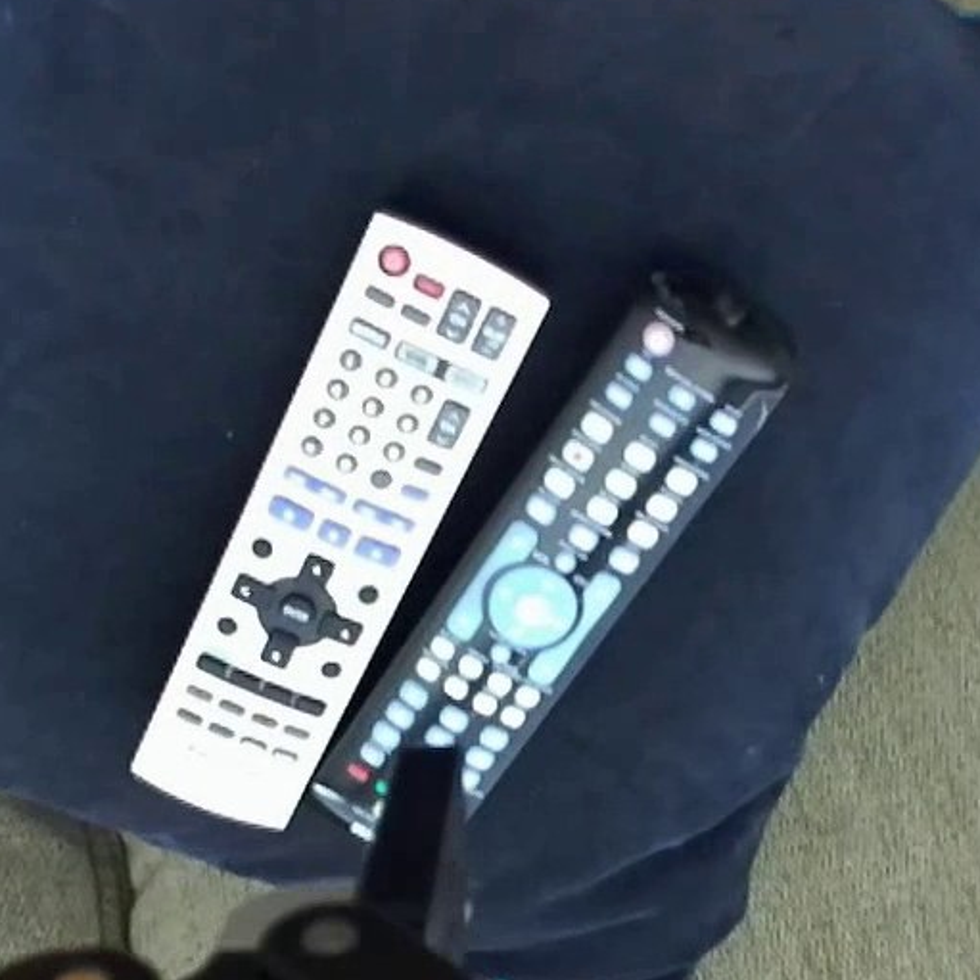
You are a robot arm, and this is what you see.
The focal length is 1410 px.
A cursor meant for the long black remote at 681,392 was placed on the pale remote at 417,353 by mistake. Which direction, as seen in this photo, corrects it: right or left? Right.
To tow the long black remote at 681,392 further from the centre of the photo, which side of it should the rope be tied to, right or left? Right.
